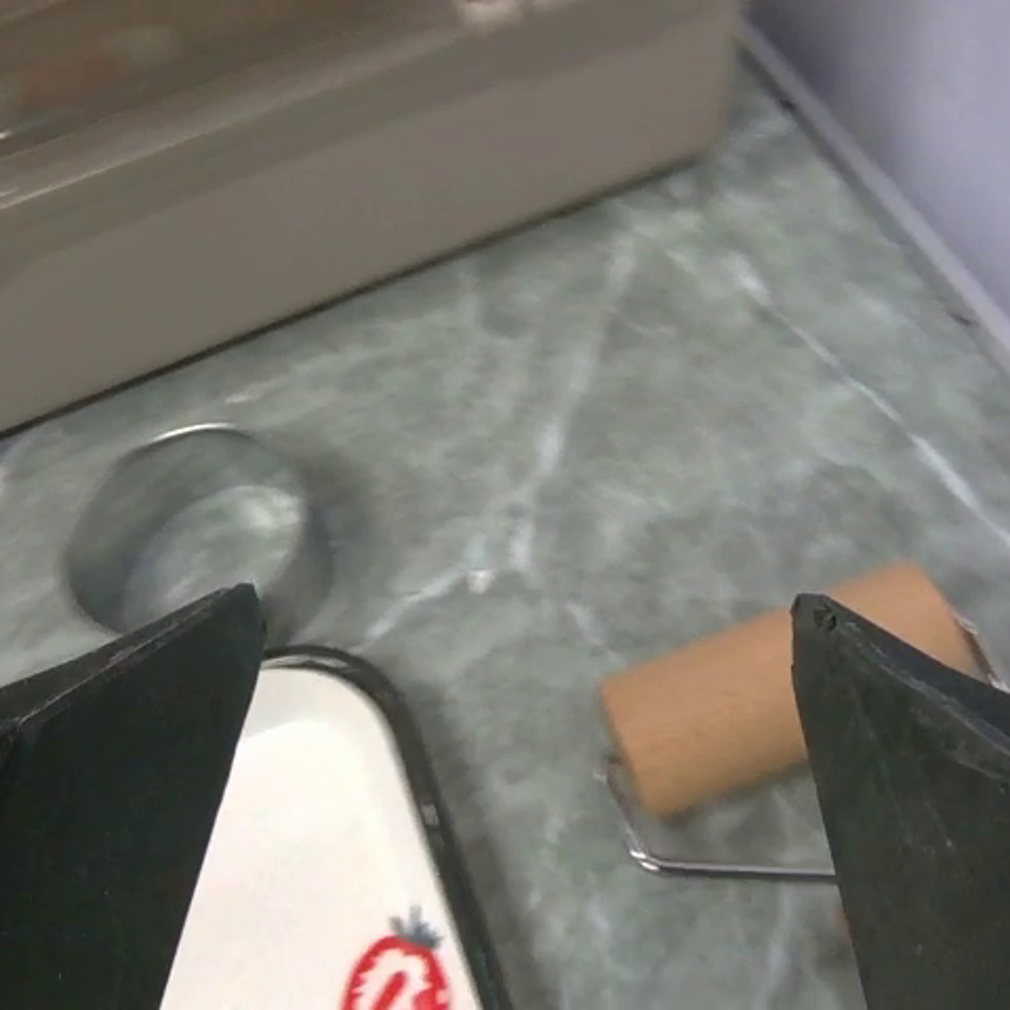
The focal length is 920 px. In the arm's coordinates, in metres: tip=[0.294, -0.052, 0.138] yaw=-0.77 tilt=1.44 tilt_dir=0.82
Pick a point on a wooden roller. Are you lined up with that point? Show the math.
Wooden roller: at (701, 705)
Going straight down, the gripper lands at: (604, 815)
Error right in the picture ~ 0.030 m
Error up in the picture ~ 0.018 m
Picture right, in the arm's axes = (cos(yaw), sin(yaw)) = (cos(-0.77), sin(-0.77)) = (0.718, -0.696)
Picture up, in the arm's axes = (-sin(yaw), cos(yaw)) = (0.696, 0.718)
Move = error right * picture right + error up * picture up = 0.030 * (0.718, -0.696) + 0.018 * (0.696, 0.718) = (0.034, -0.008) m
Goal = tip + move = (0.294, -0.052) + (0.034, -0.008) = (0.328, -0.060) m
Length of the move = sqrt(0.034**2 + (-0.008)**2) = 0.035 m
Lined up (within 0.02 m)? 0.035 >= 0.02, so no
